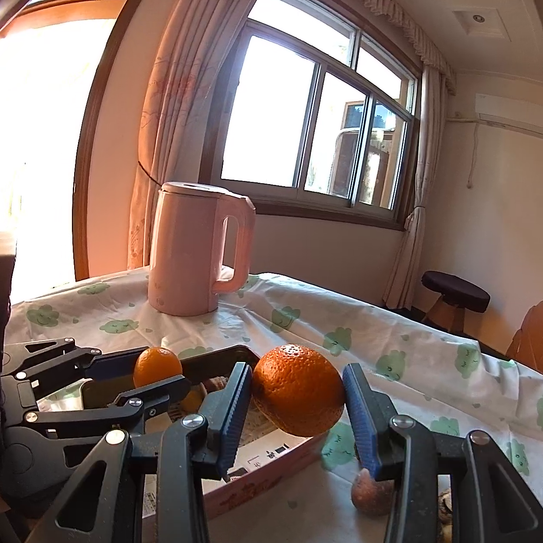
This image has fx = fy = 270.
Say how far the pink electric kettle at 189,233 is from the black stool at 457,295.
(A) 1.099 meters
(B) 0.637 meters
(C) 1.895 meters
C
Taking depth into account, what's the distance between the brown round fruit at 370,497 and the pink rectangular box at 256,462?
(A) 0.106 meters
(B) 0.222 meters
A
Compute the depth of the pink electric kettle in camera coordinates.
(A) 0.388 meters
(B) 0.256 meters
A
